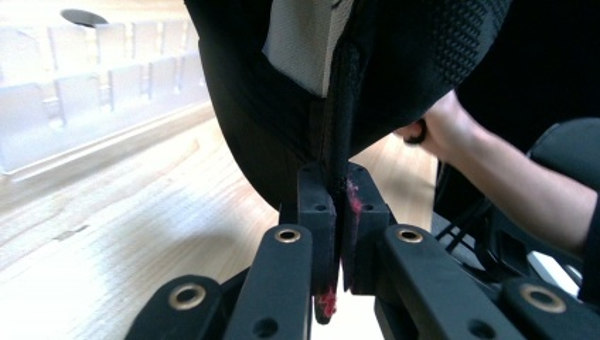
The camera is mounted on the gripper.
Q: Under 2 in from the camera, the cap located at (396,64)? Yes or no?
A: No
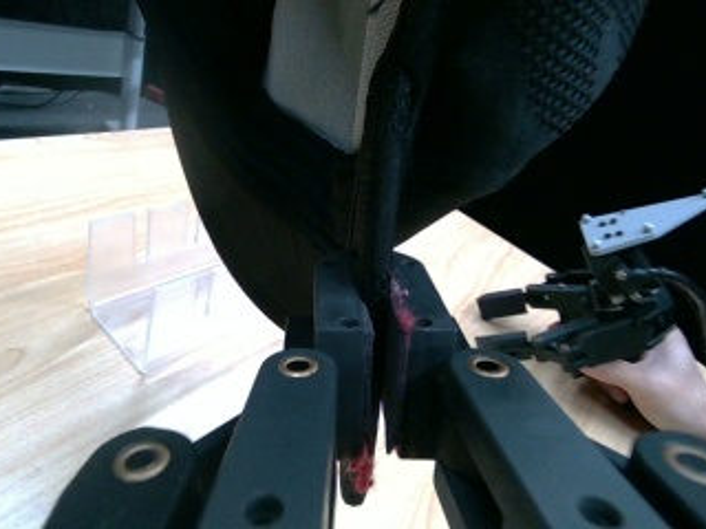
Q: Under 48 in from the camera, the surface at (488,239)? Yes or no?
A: Yes
